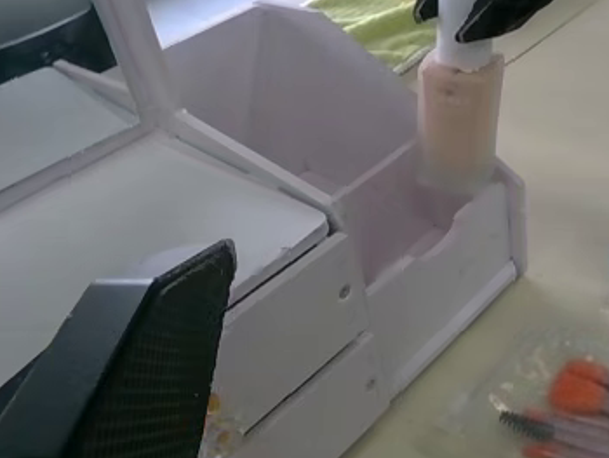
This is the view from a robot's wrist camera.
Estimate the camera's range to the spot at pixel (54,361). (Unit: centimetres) 7.1
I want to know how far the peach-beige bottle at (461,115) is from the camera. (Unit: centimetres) 31.5
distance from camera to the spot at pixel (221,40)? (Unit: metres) 0.406
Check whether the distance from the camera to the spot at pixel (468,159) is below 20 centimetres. no
